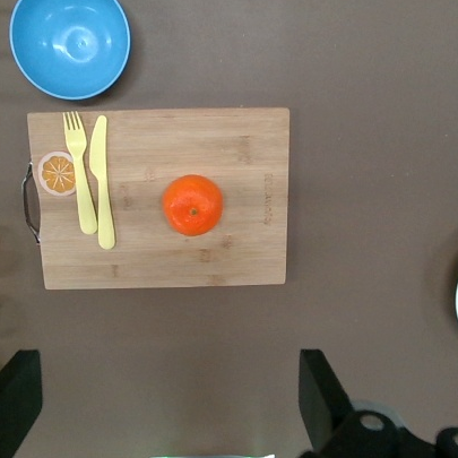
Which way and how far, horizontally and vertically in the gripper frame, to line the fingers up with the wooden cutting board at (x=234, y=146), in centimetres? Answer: right 5.5 cm / up 8.7 cm
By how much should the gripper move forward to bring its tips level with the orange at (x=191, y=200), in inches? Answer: around 14.1 in
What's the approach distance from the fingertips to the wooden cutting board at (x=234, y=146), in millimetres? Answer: around 406 mm
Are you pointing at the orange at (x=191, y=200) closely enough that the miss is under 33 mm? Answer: yep
